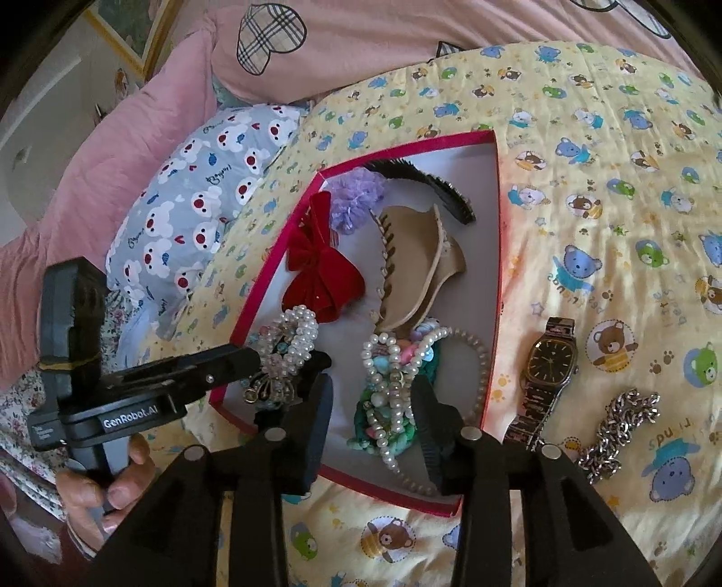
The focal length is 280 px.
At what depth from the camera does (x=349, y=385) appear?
0.177 m

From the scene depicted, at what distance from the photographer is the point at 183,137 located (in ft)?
1.558

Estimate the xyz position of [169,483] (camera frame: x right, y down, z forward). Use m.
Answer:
(-0.053, 0.047, 0.049)

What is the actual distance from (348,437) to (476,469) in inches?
4.35

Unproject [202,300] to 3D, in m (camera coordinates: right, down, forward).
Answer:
(-0.255, -0.010, 0.377)

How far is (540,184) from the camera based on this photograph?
17.8 centimetres

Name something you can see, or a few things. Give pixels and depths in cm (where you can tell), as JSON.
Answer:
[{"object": "watch", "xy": [548, 361], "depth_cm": 12.4}, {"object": "red box", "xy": [494, 253]}]

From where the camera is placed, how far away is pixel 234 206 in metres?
0.474

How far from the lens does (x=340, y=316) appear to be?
0.210 meters

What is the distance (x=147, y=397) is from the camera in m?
0.096

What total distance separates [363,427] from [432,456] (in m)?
0.078

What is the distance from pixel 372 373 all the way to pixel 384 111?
35.9 cm

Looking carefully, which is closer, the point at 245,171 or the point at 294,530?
the point at 294,530

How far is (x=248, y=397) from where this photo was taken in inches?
7.32

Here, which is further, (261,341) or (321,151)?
(321,151)

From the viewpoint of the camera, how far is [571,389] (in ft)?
0.361

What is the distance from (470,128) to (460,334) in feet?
0.761

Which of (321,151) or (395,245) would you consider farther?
(321,151)
